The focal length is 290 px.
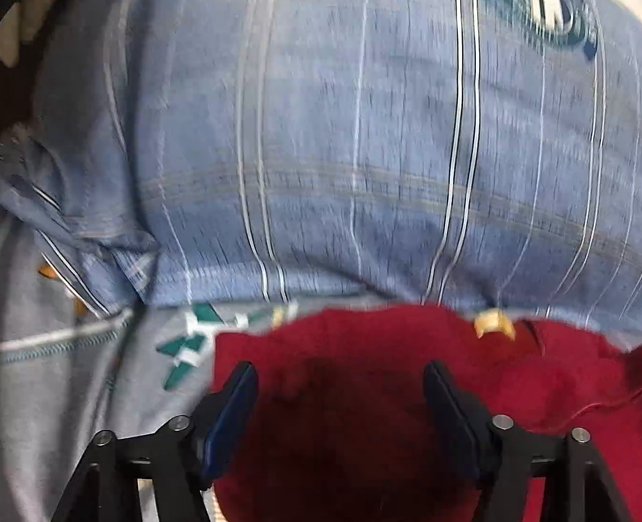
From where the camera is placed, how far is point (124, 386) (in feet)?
0.570

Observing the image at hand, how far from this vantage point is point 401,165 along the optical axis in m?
0.182

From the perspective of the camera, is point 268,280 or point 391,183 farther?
point 268,280

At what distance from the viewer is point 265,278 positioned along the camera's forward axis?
23.3 centimetres

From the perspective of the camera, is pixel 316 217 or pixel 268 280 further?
pixel 268 280

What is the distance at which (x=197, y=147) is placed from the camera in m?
0.187

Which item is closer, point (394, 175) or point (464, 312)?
point (394, 175)

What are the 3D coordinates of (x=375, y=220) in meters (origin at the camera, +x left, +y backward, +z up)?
(-0.036, -0.195, 0.028)

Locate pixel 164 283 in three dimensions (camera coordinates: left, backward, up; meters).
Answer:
(0.140, -0.235, -0.017)

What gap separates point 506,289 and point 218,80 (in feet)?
0.925

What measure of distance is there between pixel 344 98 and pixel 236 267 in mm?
151

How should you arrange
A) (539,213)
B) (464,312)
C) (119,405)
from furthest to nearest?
1. (464,312)
2. (539,213)
3. (119,405)

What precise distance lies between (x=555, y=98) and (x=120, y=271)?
39.2 centimetres

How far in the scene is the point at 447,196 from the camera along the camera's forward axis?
185 millimetres

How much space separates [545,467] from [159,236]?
0.276 meters

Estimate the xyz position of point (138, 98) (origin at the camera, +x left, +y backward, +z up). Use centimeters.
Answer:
(15.1, -18.0, 13.8)

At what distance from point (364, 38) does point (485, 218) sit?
0.154 metres

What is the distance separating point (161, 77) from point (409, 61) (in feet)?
0.610

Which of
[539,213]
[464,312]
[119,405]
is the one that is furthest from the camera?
[464,312]

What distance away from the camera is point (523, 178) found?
0.175m

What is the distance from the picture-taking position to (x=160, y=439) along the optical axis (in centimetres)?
6.2

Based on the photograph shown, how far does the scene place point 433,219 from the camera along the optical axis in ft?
0.630

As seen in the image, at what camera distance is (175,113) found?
182mm
